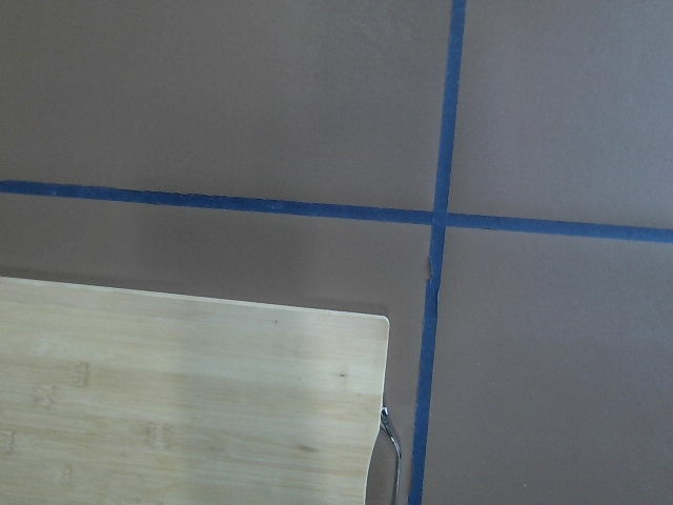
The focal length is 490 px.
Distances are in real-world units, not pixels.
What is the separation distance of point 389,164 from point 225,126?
12.5cm

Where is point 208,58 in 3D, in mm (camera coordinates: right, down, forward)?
(-96, -143, 362)

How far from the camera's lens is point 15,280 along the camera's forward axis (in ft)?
1.17

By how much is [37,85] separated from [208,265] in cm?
18.8

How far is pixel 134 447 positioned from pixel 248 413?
0.286 feet

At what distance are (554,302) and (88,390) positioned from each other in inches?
13.65

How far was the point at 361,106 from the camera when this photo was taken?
0.36 m

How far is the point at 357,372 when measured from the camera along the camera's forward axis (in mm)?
350

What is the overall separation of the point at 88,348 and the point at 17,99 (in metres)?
0.20

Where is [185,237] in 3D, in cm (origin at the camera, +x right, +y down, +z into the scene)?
(-11.4, -1.0, 36.4)

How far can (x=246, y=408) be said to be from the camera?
35.1cm

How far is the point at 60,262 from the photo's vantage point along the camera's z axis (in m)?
0.37

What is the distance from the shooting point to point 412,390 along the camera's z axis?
36.2 centimetres

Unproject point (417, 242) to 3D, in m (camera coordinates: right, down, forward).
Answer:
(0.059, -0.006, 0.360)

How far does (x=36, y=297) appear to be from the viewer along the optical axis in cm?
35.4

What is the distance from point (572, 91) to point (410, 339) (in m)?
0.22

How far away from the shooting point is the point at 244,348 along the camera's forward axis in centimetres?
35.2

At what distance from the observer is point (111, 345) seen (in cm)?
35.3
